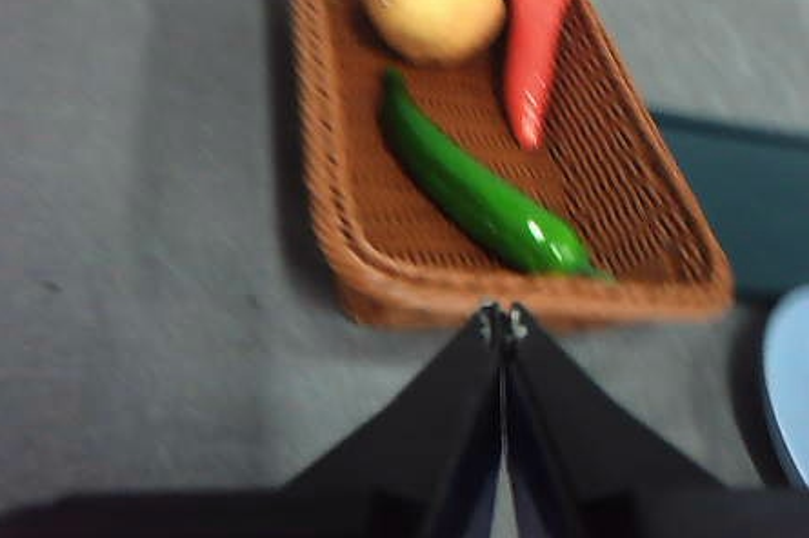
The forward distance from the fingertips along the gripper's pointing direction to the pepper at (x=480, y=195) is 0.247 m.
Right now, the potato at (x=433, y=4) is 0.340 m from the gripper tips.
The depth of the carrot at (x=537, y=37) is 0.480 m.
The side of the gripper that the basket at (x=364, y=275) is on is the left.
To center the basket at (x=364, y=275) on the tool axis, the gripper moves 0.050 m left and 0.067 m down.
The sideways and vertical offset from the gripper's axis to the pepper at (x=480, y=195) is 0.011 m left and 0.076 m down.
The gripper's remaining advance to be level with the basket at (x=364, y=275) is 0.152 m.
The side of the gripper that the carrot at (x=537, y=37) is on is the right.
